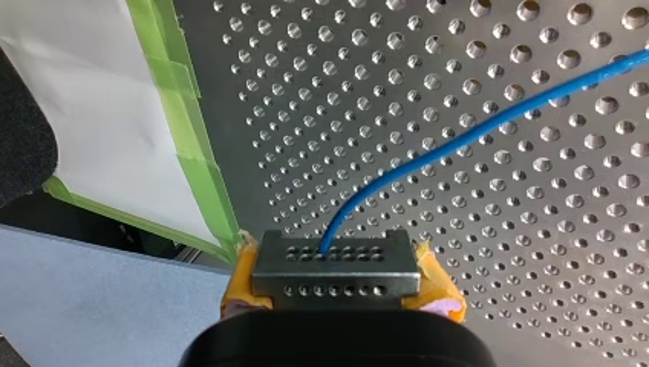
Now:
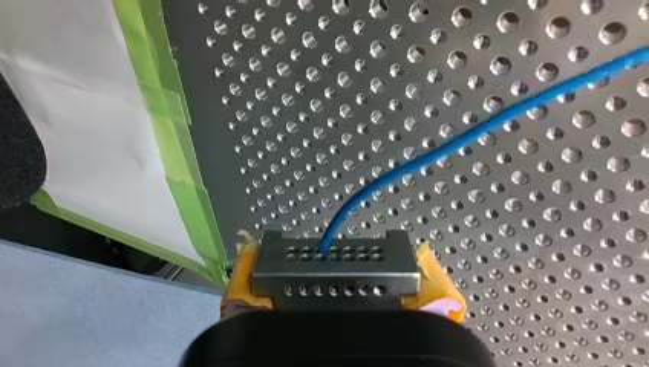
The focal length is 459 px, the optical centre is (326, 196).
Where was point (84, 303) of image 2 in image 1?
[102, 288]
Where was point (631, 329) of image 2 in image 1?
out of view
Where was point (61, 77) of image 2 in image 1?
[68, 57]
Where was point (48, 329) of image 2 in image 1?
[67, 315]
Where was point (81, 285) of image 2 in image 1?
[98, 270]
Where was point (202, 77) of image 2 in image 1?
[211, 48]
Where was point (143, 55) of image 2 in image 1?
[149, 29]
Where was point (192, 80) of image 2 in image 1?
[200, 52]
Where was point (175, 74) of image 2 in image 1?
[182, 47]
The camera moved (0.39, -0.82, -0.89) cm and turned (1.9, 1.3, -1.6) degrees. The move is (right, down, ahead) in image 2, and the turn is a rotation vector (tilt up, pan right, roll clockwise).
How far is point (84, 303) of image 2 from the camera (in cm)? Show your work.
Match in image 1: (102, 288)
Lens distortion: small
Corrected for the turn = (102, 288) rotated by (-1.9, -1.3, 1.6) degrees = (85, 299)
Parallax in y = 299 − 303 = -4 px, too small to triangulate
Estimated depth ≈ 58.1 cm
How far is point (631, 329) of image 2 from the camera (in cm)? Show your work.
Match in image 1: out of view, so can't triangulate
Estimated depth ≈ 27.6 cm
